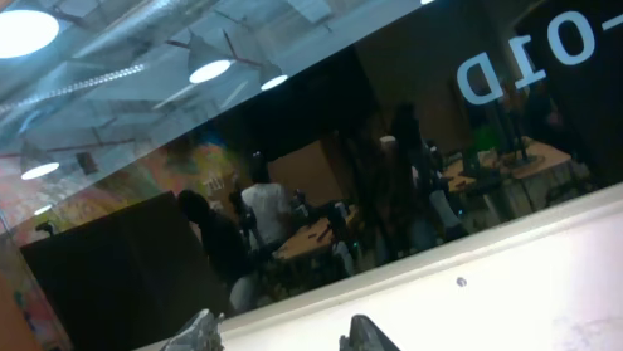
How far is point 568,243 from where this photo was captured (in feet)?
2.388

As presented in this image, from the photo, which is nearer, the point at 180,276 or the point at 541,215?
the point at 541,215

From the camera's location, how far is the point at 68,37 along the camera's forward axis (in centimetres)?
148.1

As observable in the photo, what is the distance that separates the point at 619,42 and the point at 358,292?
0.629m

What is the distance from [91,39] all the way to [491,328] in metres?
1.557

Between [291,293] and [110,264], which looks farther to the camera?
[110,264]

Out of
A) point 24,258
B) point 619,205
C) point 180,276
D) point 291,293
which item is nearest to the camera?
point 619,205

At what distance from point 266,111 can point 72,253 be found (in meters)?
0.686

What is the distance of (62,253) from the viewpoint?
1.091m

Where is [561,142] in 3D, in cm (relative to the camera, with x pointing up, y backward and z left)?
(5.8, -74.9, -44.1)

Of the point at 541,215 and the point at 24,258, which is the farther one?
the point at 24,258

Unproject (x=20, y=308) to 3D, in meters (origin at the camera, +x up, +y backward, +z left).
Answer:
(-0.350, -1.009, 0.763)

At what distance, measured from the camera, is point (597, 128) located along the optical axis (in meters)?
0.731

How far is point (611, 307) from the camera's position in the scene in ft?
2.394

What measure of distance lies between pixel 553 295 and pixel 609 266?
10.0cm

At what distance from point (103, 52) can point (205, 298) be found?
1.029 m

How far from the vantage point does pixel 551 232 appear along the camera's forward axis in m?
0.735

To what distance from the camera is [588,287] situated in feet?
2.402

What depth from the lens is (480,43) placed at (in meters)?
0.765

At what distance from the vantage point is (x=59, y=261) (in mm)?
1093

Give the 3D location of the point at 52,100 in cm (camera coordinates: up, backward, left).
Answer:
(29.9, -154.7, 102.6)

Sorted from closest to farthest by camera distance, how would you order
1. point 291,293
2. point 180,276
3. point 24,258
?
point 291,293 → point 180,276 → point 24,258

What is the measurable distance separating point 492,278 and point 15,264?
1.193 meters
